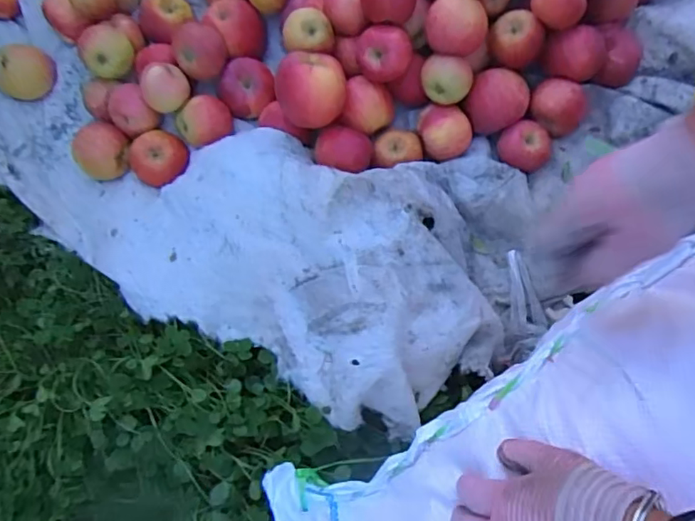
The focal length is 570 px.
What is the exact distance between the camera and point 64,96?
0.749m

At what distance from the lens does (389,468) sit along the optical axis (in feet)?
1.724

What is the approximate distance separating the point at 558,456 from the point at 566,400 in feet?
0.228

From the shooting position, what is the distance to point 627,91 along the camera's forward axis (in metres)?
0.717

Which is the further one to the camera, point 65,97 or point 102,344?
point 65,97

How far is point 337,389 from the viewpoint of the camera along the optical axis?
0.580 metres

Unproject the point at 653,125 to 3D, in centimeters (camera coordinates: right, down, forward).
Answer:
(37.6, -16.6, 70.2)

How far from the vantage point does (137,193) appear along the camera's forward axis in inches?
26.97

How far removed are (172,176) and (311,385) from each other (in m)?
0.307

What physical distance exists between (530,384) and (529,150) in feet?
1.034

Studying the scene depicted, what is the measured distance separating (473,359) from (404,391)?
3.82 inches

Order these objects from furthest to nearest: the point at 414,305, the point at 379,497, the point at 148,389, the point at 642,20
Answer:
the point at 642,20
the point at 148,389
the point at 414,305
the point at 379,497

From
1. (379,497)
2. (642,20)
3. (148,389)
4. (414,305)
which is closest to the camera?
(379,497)

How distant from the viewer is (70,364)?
2.101 feet

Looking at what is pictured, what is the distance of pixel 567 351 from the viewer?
0.477m

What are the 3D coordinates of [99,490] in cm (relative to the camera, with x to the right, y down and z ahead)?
(-28.3, 26.3, 65.0)

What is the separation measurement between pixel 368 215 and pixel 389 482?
0.253 metres

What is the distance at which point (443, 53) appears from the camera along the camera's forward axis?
64.5 cm

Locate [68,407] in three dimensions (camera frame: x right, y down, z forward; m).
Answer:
(-0.312, 0.165, 0.639)

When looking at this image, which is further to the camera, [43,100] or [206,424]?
[43,100]

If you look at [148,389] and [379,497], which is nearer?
[379,497]

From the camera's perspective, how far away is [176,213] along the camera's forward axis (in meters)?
0.642

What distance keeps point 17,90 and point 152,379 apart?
1.370 feet
